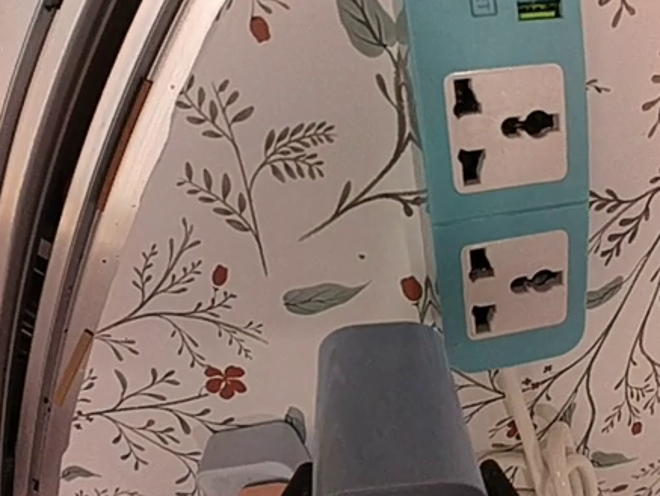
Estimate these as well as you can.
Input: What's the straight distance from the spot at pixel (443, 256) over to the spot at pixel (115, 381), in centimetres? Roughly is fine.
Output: Roughly 15 cm
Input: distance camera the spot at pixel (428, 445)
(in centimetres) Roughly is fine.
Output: Roughly 7 cm
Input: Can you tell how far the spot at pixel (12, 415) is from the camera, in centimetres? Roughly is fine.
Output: Roughly 24 cm
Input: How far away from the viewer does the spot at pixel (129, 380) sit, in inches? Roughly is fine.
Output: Roughly 8 in
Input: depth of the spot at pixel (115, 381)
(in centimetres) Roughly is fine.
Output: Roughly 21 cm
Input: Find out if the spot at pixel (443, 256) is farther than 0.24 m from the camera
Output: No
